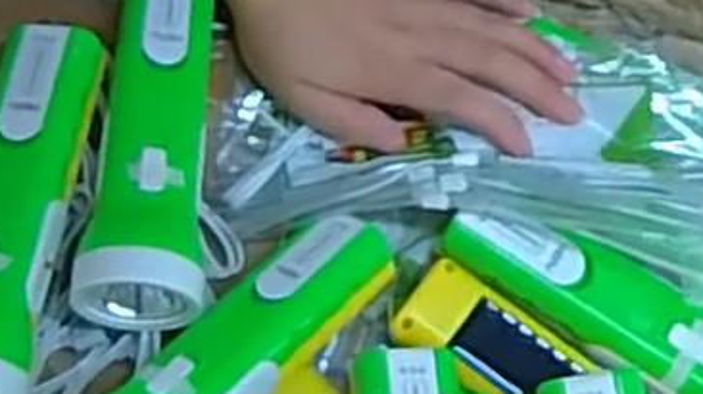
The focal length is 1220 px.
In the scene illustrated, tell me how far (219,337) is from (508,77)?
0.587ft

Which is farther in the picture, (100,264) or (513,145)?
(513,145)

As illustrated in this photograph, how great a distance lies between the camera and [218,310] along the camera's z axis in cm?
50.7

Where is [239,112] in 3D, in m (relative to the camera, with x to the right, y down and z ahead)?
(-0.053, -0.040, 0.577)

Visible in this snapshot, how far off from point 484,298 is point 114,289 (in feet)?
0.53

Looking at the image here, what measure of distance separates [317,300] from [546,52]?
161 mm

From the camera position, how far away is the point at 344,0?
0.56 meters

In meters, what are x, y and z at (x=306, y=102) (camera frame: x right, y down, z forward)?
(-0.021, -0.043, 0.561)

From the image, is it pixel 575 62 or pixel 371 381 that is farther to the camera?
pixel 575 62

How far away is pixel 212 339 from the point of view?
19.37 inches

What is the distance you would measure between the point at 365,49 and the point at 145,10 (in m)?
0.10

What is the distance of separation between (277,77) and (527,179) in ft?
0.41

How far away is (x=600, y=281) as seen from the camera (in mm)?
543

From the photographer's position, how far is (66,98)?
0.52 m

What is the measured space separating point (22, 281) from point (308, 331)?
0.390 ft

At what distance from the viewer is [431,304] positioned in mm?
537

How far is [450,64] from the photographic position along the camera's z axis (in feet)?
1.83

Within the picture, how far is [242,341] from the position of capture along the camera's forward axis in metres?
0.49

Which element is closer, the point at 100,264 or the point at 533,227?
the point at 100,264

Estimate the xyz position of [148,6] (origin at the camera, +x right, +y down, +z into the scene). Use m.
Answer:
(-0.092, -0.086, 0.547)

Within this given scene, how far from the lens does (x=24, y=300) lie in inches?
18.71
